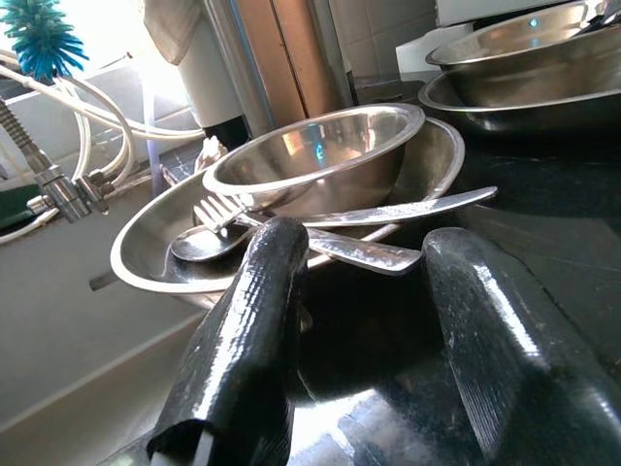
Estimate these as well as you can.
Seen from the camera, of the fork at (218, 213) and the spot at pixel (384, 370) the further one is the fork at (218, 213).
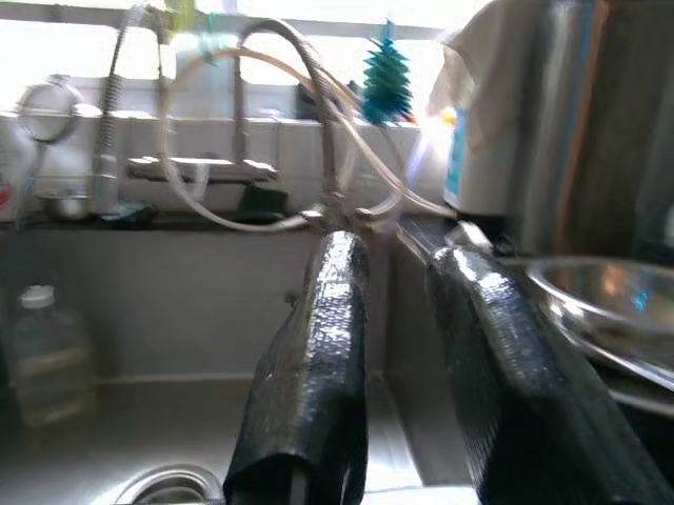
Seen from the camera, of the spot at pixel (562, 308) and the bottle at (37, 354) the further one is the bottle at (37, 354).
